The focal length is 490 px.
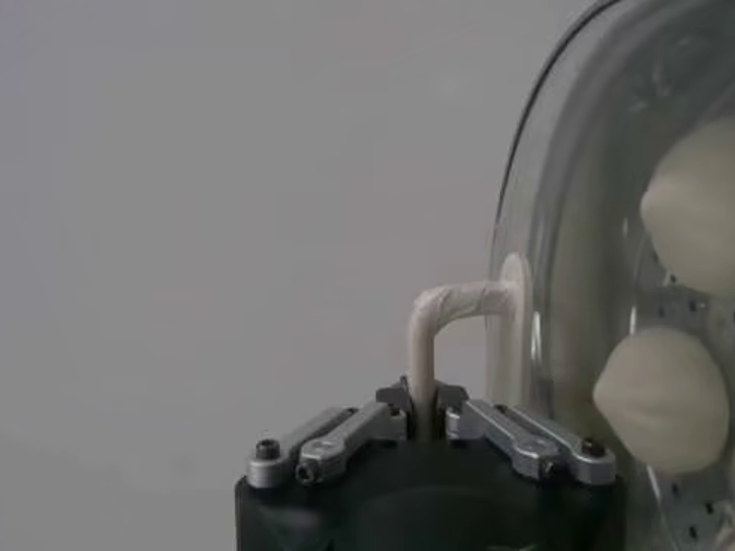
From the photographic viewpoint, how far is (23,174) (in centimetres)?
53.1

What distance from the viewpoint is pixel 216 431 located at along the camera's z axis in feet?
1.667

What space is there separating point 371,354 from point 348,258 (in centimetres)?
10.1

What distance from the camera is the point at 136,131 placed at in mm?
533

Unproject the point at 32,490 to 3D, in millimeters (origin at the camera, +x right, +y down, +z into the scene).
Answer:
(-337, 216, 505)

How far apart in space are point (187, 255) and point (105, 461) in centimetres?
22.5

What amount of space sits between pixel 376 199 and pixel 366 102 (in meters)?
0.109

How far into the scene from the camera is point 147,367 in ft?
1.687

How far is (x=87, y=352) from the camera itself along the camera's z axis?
1.691 ft

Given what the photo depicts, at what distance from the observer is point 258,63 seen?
21.25 inches

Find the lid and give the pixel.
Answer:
(583, 226)

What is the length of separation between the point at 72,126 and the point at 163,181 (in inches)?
4.66

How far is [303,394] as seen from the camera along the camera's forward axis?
0.508 metres

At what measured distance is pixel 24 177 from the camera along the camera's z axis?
53.0 centimetres

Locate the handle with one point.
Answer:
[455,306]

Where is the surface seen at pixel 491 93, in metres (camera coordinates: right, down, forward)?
(0.137, -0.200, 0.536)
